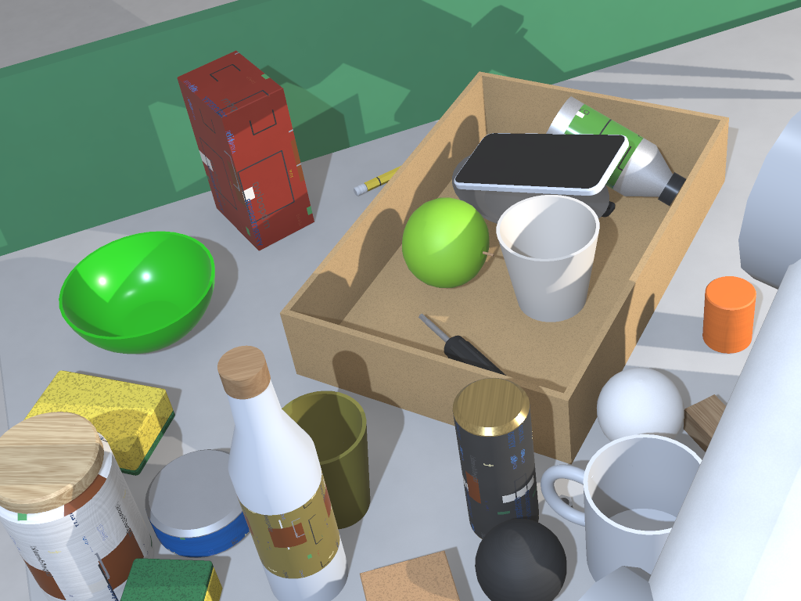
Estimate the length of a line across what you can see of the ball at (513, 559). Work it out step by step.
Physical span ≈ 6.2 cm
Opposite edges: (475, 559), (565, 559)
Span in pixels = 565 - 475 = 90 px
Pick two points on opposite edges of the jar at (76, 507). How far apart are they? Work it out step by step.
Physical span ≈ 8.6 cm
Opposite edges: (11, 538), (126, 485)
Span in pixels = √((126 - 11)² + (538 - 485)²) = 127 px
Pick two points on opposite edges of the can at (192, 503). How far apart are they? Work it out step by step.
Physical span ≈ 8.5 cm
Opposite edges: (181, 456), (206, 556)
Span in pixels = √((206 - 181)² + (556 - 456)²) = 103 px
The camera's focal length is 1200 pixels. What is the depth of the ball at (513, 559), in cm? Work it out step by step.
Depth = focal length · physical span / span in pixels = 1200 · 6.2 / 90 = 82.7 cm
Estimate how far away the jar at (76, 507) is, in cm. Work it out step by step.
Depth = focal length · physical span / span in pixels = 1200 · 8.6 / 127 = 81.3 cm
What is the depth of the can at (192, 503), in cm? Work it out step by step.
Depth = focal length · physical span / span in pixels = 1200 · 8.5 / 103 = 99.0 cm
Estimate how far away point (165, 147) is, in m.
1.29
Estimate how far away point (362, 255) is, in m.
1.09
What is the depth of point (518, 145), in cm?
112.9
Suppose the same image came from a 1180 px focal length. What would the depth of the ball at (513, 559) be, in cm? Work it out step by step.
Depth = focal length · physical span / span in pixels = 1180 · 6.2 / 90 = 81.3 cm
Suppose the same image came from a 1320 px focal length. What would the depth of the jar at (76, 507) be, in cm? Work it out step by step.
Depth = focal length · physical span / span in pixels = 1320 · 8.6 / 127 = 89.4 cm
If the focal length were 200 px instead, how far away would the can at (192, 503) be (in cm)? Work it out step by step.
Depth = focal length · physical span / span in pixels = 200 · 8.5 / 103 = 16.5 cm
